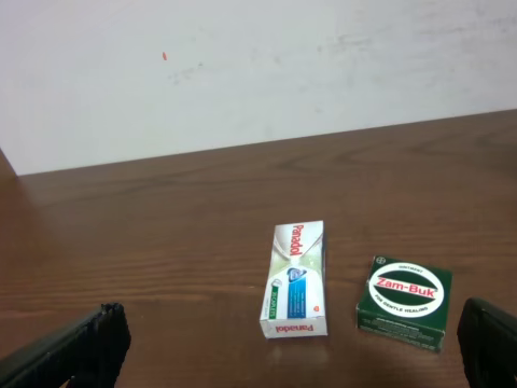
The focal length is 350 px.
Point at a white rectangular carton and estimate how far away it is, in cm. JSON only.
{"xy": [293, 312], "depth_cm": 26.8}
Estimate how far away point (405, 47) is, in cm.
53.5
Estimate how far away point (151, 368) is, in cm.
27.4
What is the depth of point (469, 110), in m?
0.582
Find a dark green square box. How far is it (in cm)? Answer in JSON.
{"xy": [403, 305], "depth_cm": 26.0}
